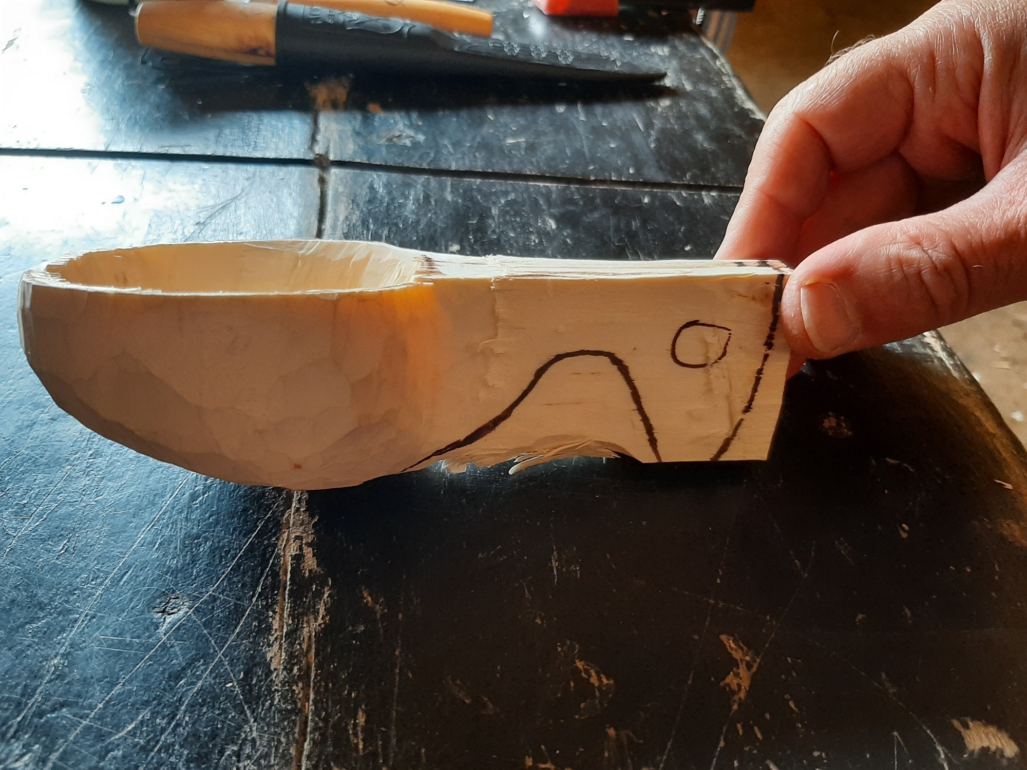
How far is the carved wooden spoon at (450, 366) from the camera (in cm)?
19.3
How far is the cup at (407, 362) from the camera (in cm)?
19.3
